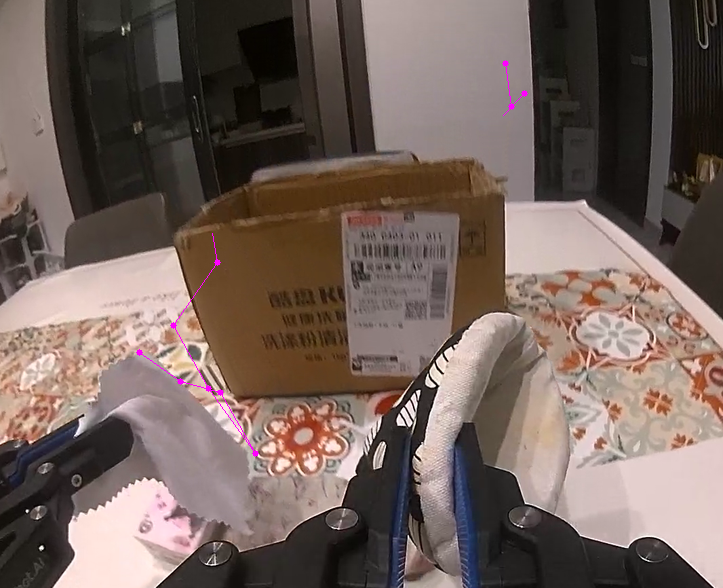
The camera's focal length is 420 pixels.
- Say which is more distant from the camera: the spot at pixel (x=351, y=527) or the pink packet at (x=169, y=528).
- Seen from the camera, of the spot at pixel (x=351, y=527) and the pink packet at (x=169, y=528) the further one is the pink packet at (x=169, y=528).
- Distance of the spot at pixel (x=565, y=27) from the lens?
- The spot at pixel (x=565, y=27) lies at roughly 2.95 metres from the camera.
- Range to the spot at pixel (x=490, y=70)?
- From the viewpoint of this photo, the spot at pixel (x=490, y=70) is 1.29 metres away.
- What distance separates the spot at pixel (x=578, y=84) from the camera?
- The spot at pixel (x=578, y=84) has a depth from the camera of 3.04 metres.
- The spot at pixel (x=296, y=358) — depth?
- By my estimate, the spot at pixel (x=296, y=358) is 0.32 metres from the camera.
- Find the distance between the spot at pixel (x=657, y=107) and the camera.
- The depth of the spot at pixel (x=657, y=107) is 1.97 metres.
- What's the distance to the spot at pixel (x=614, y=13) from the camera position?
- In this image, the depth of the spot at pixel (x=614, y=13) is roughly 2.26 metres.
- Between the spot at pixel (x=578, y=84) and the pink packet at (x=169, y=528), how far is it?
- Measured point to point, the pink packet at (x=169, y=528) and the spot at pixel (x=578, y=84) are 4.02 metres apart.
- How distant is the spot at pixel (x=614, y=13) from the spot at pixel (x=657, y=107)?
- The Euclidean distance from the spot at pixel (x=657, y=107) to the spot at pixel (x=614, y=13) measures 1.04 metres.
